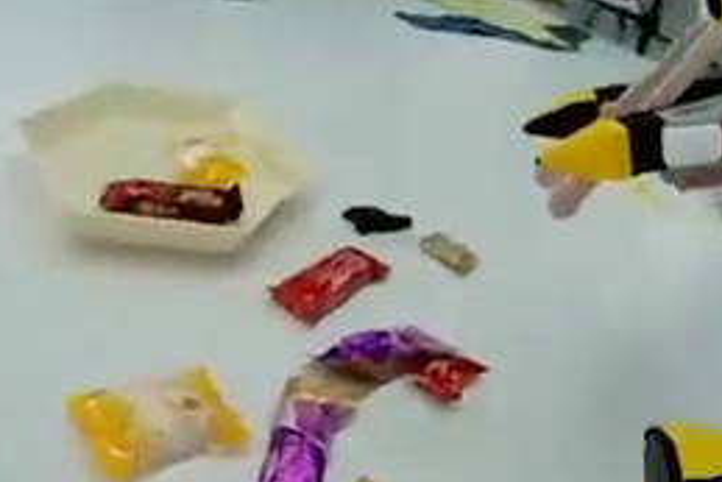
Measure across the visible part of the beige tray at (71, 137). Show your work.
True size: about 20.1 cm
Opposite edges: (29, 154), (301, 184)
Apparent size = sqrt((301 - 29)^2 + (184 - 154)^2) = 274 px
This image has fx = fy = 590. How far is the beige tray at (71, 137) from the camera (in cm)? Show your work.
Depth = focal length * true size / apparent size = 590 * 20.1 / 274 = 43.3 cm
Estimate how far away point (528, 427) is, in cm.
29.1
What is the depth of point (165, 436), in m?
0.231
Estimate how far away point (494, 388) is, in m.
0.316
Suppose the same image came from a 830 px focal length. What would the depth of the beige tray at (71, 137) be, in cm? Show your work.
Depth = focal length * true size / apparent size = 830 * 20.1 / 274 = 60.9 cm
